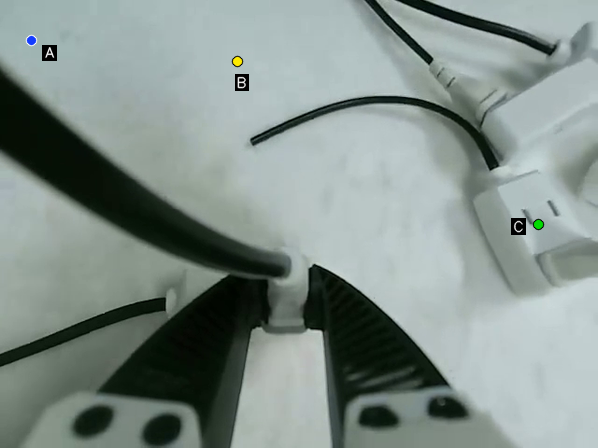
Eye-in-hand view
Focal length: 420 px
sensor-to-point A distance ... 0.217 meters
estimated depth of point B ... 0.214 meters
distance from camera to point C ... 0.169 meters
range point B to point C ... 0.156 meters
